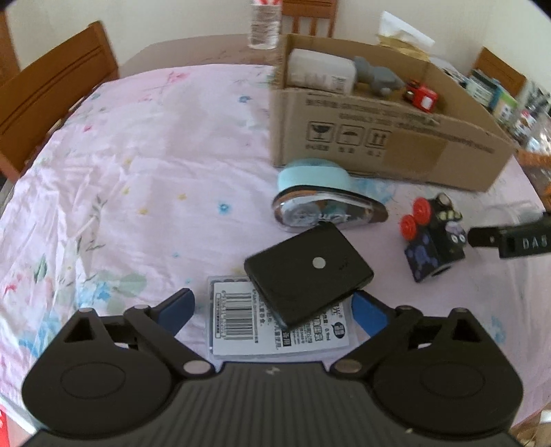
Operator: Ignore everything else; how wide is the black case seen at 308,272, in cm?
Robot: 6.6 centimeters.
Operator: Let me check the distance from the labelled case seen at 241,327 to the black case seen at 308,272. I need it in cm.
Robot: 5.2 centimeters.
